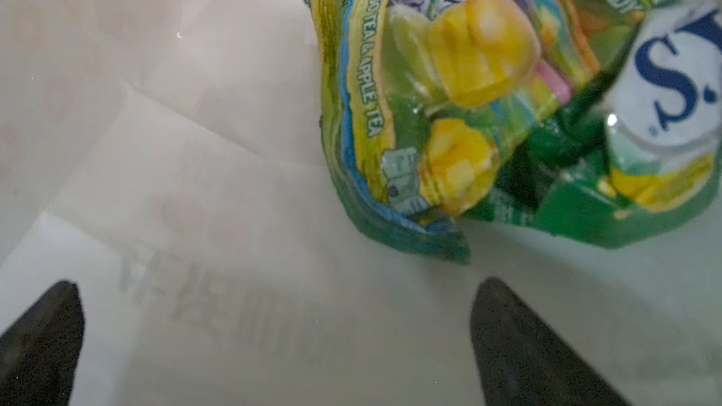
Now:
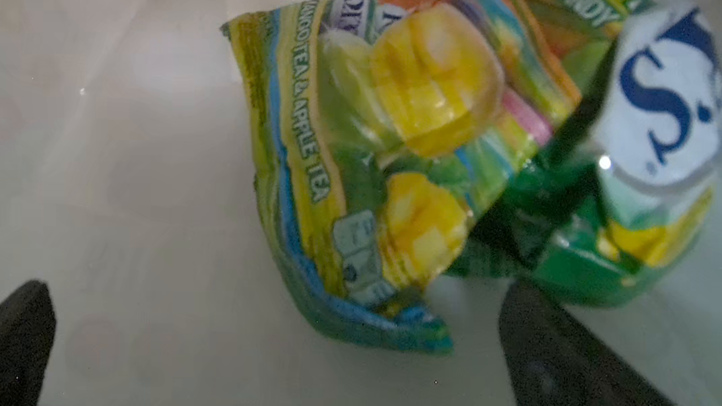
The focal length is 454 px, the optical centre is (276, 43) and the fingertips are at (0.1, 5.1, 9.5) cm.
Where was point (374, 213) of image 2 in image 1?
[418, 149]
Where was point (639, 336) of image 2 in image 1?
[637, 285]
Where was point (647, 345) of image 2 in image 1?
[645, 294]
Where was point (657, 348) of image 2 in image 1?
[654, 296]
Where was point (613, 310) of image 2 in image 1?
[613, 252]
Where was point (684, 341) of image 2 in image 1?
[677, 291]
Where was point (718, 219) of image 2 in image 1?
out of view
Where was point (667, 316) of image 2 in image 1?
[665, 272]
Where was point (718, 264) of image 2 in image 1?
[720, 234]
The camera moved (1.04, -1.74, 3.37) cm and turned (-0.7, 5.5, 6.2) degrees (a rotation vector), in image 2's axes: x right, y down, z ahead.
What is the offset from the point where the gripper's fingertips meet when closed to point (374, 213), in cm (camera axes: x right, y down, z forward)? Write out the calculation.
Match in image 1: (418, 149)
Lens distortion: small
Corrected for the turn = (418, 149) rotated by (0.7, -5.5, -6.2) degrees = (381, 127)
Shift in y = 127 − 213 = -86 px
Pixels from centre = 127 − 43 = 84 px
Depth = (focal length × move down − pixels from centre × move ahead) / shift = (454 × (-1.74) − 84 × 3.37) / (-86) = (-789.96 − 283.08) / (-86) = -1073.04 / (-86) = 12.5 cm
Right of the camera ≈ 2.7 cm
Down from the camera ≈ 4.3 cm
From the fingertips = (right, down, depth) − fingertips = (2.7, 4.3, 12.5) − (0.1, 5.1, 9.5) = (2.6, -0.8, 3.0) cm
Would the fingertips close on that exact spot? no
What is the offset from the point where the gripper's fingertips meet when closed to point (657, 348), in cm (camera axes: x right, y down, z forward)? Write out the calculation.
Match in image 1: (654, 296)
Lens distortion: small
Corrected for the turn = (654, 296) rotated by (0.7, -5.5, -6.2) degrees = (606, 234)
Shift in y = 234 − 348 = -114 px
Pixels from centre = 234 − 43 = 191 px
Depth = (focal length × move down − pixels from centre × move ahead) / shift = (454 × (-1.74) − 191 × 3.37) / (-114) = (-789.96 − 643.67) / (-114) = -1433.63 / (-114) = 12.6 cm
Right of the camera ≈ 10.6 cm
Down from the camera ≈ 8.0 cm
From the fingertips = (right, down, depth) − fingertips = (10.6, 8.0, 12.6) − (0.1, 5.1, 9.5) = (10.5, 2.9, 3.1) cm
Would the fingertips close on that exact spot? no
